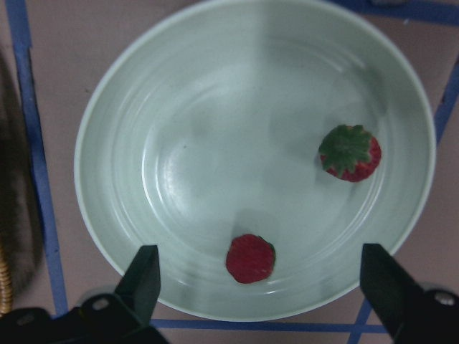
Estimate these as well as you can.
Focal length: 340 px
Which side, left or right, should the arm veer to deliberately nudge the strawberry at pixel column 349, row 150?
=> right
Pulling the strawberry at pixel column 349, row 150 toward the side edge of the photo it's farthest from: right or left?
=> left
